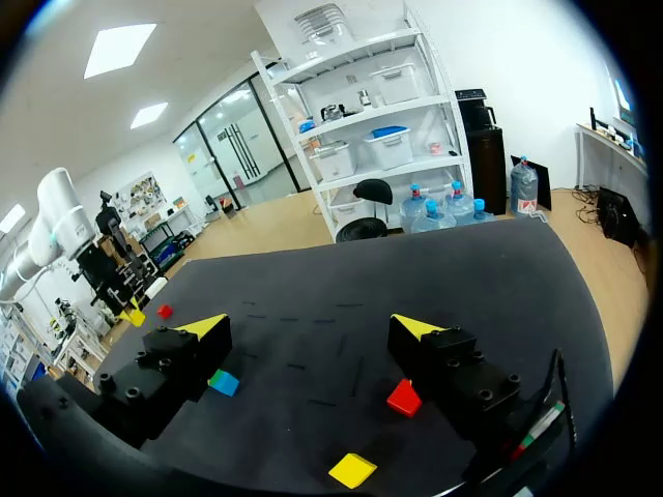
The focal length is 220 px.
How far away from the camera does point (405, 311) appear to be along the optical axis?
283 millimetres

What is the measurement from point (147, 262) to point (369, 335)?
369.5 cm

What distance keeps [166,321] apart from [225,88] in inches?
153.73

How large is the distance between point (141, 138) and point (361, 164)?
14.219 feet

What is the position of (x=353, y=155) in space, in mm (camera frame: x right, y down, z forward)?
(291, -660, 1594)

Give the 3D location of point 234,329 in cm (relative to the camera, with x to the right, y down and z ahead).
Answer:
(-15.8, 17.2, 37.8)

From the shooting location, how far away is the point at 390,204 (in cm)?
117.6

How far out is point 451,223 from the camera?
3.217 ft

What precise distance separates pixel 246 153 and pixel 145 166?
2218 mm

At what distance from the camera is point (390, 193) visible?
1122mm

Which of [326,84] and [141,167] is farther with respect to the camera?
[141,167]

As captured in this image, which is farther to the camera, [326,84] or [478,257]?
[326,84]

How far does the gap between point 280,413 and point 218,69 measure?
12.909ft

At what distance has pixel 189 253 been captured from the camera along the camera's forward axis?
11.265ft

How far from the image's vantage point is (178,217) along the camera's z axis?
3.96 meters

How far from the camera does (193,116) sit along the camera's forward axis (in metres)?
3.32

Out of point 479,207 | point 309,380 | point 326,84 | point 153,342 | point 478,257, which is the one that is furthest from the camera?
point 326,84

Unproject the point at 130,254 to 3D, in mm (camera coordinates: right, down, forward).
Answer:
(-2053, 147, 1765)

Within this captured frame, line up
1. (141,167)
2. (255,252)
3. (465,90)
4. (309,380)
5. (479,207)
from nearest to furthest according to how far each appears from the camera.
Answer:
(309,380) → (479,207) → (465,90) → (255,252) → (141,167)

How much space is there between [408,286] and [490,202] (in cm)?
161.0

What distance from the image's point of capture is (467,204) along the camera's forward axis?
100.4cm

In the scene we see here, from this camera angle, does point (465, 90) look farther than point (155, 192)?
No

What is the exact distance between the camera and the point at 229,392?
24.7cm
